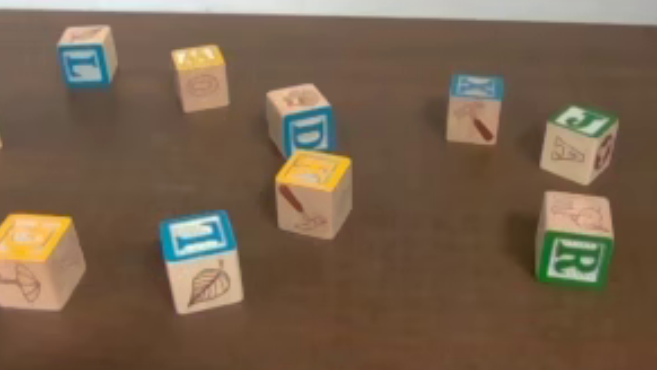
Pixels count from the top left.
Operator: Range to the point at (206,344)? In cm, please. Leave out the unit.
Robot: 31.1
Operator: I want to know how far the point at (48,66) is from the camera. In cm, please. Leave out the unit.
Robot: 53.7
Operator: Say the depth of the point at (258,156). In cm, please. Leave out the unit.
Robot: 43.3
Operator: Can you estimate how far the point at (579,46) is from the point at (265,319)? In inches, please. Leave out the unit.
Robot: 14.1
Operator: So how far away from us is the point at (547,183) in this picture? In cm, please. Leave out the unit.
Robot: 40.1
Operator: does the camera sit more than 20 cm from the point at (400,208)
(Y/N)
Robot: Y
